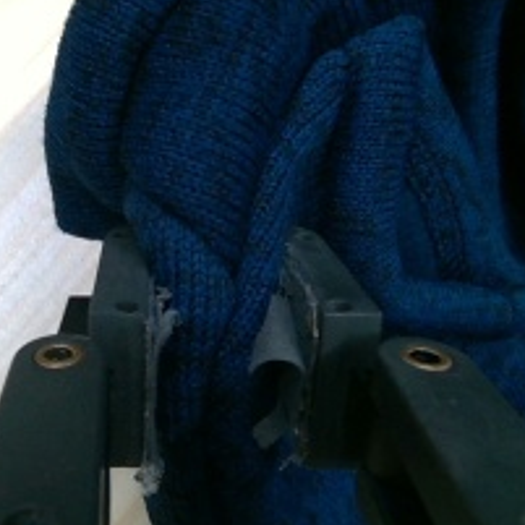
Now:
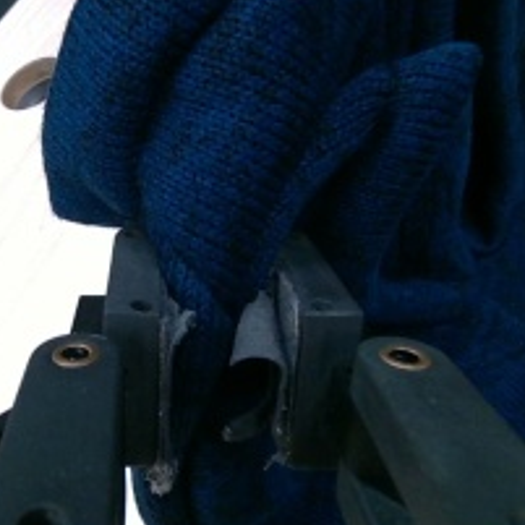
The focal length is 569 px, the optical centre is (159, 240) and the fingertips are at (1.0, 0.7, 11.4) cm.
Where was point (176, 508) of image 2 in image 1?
[328, 394]
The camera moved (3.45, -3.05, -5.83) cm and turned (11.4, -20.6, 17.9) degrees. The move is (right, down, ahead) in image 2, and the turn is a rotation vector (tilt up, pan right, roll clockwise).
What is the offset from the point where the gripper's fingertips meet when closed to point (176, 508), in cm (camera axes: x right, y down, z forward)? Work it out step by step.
In image 1: (328, 394)
Lens distortion: small
Without the rotation = (328, 394) rotated by (-11.4, 20.6, -17.9) degrees = (692, 457)
Shift in x = 692 - 176 = 516 px
Pixels from centre = 692 - 159 = 533 px
Depth = (focal length * move right - pixels from centre * move ahead) / shift = (569 * 3.45 - 533 * (-5.83)) / 516 = (1963.05 - (-3107.39)) / 516 = 5070.44 / 516 = 9.8 cm
Right of the camera = (x - centre x) * depth / focal length = (176 - 159) * 9.8 / 569 = 0.3 cm
Down from the camera = (y - centre y) * depth / focal length = (508 - 240) * 9.8 / 569 = 4.6 cm
From the fingertips = (right, down, depth) - fingertips = (0.3, 4.6, 9.8) - (1.0, 0.7, 11.4) = (-0.7, 3.9, -1.6) cm
Between the fingers? no
